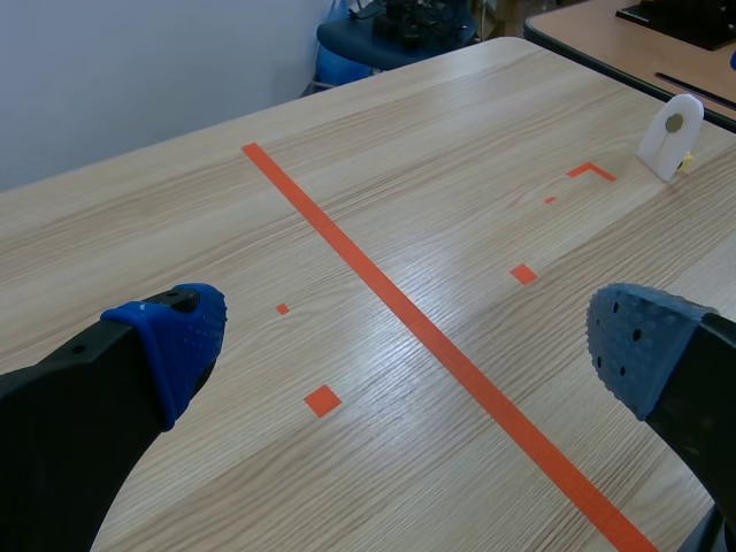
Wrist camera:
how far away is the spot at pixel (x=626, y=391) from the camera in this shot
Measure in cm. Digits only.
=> 10.1
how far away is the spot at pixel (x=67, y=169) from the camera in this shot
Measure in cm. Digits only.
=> 87.4
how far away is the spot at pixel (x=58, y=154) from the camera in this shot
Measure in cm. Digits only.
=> 84.6
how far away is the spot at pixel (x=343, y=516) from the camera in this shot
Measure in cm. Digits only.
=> 27.6
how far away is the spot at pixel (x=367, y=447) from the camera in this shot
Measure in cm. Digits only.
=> 30.4
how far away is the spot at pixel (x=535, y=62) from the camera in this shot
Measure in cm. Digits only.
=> 69.9
